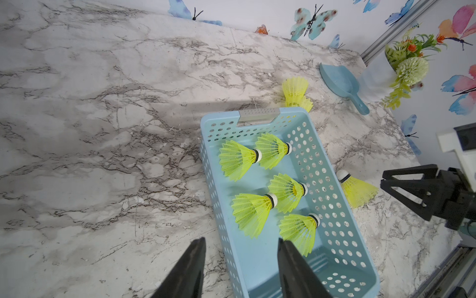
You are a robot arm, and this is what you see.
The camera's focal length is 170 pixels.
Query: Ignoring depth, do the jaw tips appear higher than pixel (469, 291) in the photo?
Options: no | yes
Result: yes
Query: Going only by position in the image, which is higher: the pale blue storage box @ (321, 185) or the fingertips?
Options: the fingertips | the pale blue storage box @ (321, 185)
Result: the pale blue storage box @ (321, 185)
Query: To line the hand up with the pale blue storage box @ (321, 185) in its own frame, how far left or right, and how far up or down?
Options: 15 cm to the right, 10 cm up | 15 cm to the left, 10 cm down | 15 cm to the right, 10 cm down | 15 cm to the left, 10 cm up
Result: 15 cm to the right, 10 cm down
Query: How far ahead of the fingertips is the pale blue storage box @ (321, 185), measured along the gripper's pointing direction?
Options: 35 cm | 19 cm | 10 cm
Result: 19 cm
